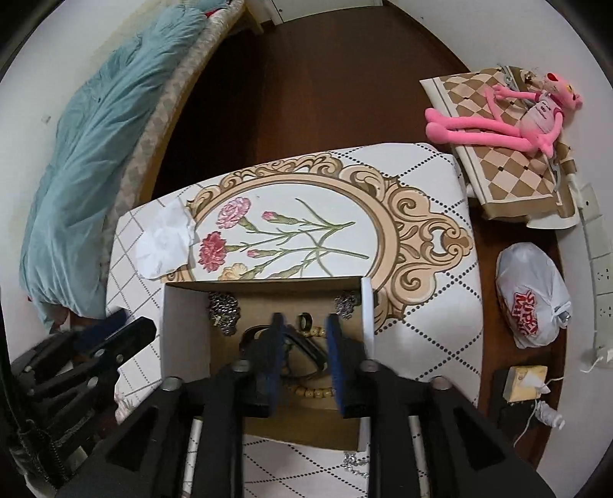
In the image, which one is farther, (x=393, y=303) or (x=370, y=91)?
(x=370, y=91)

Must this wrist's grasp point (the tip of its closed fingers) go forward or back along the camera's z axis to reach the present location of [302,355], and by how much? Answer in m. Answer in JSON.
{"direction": "forward", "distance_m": 0.077}

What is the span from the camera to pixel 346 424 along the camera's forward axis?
0.16 m

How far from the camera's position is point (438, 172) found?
0.673 feet

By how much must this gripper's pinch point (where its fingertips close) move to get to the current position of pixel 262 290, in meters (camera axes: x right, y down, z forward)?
(-0.040, -0.009, 0.084)

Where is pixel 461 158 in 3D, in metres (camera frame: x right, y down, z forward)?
(0.370, -0.242, 0.429)

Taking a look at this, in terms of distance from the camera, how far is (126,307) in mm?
307

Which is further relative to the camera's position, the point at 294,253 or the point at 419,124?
the point at 419,124

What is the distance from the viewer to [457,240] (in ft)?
0.61

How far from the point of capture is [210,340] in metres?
0.24

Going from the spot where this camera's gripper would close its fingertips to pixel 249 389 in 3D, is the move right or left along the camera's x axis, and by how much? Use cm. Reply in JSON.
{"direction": "left", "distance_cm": 2.0}

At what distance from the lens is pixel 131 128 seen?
1.294 ft

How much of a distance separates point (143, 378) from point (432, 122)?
76.5cm

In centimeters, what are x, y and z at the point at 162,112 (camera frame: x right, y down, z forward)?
(-40.4, -42.3, 48.3)

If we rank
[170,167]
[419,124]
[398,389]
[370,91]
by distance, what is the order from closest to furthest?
[398,389] → [419,124] → [370,91] → [170,167]

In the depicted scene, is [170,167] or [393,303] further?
[170,167]

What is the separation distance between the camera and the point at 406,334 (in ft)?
0.61

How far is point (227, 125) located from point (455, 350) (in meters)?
1.19

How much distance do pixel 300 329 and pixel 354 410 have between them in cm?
15.3

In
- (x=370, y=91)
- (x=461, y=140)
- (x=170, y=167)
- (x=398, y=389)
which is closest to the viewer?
(x=398, y=389)

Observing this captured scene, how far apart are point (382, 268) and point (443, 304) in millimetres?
66

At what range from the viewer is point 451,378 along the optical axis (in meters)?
0.16

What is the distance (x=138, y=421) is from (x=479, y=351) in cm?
24.2

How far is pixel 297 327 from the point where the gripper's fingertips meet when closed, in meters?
0.09

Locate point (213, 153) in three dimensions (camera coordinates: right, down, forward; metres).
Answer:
(-0.414, -0.489, 0.939)

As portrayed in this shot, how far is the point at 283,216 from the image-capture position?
24.8 centimetres

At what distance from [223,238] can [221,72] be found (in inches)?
63.51
